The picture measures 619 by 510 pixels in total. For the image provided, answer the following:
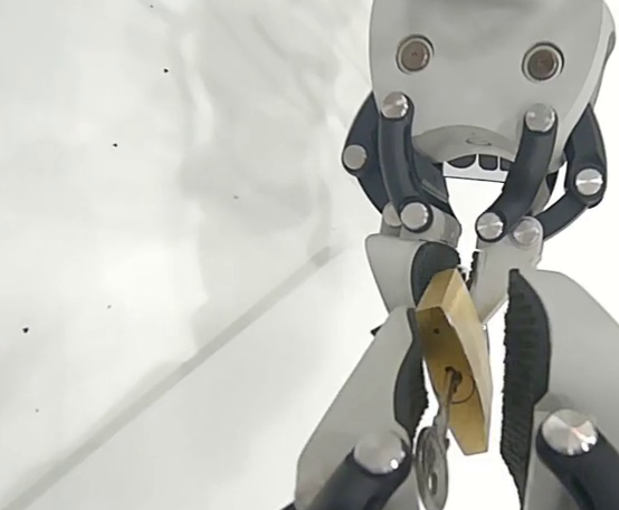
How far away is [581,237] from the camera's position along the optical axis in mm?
420

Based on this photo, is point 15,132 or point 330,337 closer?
point 15,132

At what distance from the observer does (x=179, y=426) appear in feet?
0.806

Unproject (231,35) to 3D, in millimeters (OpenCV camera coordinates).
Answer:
(-38, -113, 302)

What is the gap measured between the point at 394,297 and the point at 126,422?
141 mm

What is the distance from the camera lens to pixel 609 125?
46.8 cm

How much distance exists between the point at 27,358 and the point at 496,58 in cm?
20.7

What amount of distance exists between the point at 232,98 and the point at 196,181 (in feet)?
0.164

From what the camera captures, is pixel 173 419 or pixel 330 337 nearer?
pixel 173 419

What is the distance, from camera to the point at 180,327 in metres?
0.259

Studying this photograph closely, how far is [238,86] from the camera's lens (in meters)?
0.298

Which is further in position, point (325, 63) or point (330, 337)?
point (325, 63)

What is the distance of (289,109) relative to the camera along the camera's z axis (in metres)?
0.309

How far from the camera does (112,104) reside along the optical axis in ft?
0.879

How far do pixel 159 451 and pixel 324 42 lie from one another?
0.238 meters

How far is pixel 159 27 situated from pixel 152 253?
0.111 m

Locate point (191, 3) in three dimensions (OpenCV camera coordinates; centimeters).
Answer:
(-5.6, -12.4, 29.5)

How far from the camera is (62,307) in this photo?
0.241m

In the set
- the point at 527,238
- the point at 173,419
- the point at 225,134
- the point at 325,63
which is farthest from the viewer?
the point at 325,63

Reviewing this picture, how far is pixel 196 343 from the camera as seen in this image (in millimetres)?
260

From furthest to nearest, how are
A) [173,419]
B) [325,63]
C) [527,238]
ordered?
[325,63], [173,419], [527,238]

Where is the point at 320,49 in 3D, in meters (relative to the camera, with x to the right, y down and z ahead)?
(0.008, -0.119, 0.326)

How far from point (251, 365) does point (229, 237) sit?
0.064 meters
